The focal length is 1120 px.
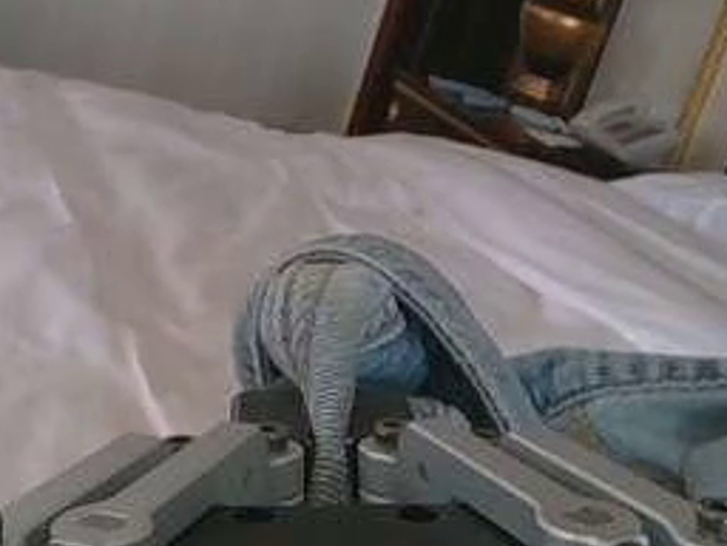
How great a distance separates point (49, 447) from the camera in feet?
2.333

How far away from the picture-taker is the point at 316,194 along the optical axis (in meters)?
1.516

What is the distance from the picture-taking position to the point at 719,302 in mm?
1361

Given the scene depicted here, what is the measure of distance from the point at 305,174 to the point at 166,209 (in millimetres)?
403

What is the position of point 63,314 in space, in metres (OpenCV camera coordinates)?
(-0.237, 0.032, 0.875)

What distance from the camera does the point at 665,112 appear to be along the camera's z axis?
281.7cm

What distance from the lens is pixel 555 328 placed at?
4.087 ft

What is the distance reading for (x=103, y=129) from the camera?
4.666 ft

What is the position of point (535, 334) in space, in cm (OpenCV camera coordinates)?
(18.0, 6.2, 122.7)

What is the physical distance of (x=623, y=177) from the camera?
240.4 centimetres

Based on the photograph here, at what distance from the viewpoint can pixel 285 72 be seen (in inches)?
159.36

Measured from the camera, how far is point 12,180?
1109 millimetres

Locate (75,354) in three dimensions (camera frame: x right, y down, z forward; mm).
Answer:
(-216, 60, 832)
